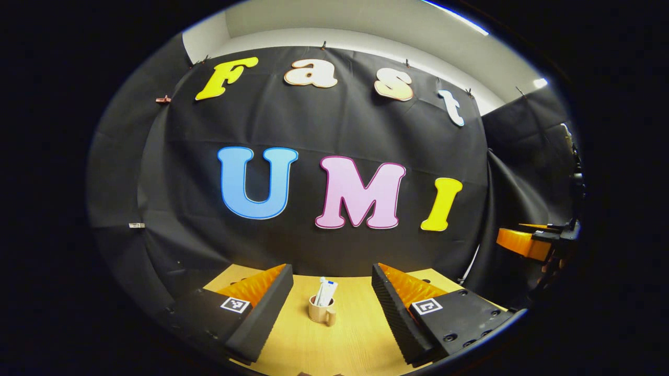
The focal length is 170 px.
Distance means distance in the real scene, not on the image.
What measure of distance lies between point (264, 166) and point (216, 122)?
0.344m

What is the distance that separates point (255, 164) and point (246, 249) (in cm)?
42.7

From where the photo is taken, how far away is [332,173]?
0.634m

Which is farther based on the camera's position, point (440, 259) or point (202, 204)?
point (440, 259)

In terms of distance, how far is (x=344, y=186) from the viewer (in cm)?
64.5

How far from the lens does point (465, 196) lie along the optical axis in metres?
0.705

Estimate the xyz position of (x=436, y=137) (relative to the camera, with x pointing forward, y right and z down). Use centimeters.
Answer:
(66.9, 49.7, -30.2)

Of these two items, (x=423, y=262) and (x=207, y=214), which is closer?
(x=207, y=214)

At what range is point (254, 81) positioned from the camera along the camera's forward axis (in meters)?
0.551

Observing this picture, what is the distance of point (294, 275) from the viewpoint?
2.283 ft

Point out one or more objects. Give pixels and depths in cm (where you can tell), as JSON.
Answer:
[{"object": "wooden desktop", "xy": [355, 342]}, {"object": "beige cup", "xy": [322, 314], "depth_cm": 39.4}, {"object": "white-and-blue toothpaste tube", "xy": [326, 293], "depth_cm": 43.4}]

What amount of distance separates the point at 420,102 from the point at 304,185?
735 millimetres

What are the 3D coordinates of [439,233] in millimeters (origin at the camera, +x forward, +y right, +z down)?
(718, 545, 245)

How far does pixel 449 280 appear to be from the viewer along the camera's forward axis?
1.900 ft

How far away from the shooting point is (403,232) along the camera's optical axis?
2.294 feet

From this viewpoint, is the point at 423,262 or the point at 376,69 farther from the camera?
the point at 423,262

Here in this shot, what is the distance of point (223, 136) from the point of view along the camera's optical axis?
0.547m

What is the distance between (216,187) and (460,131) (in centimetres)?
124.0
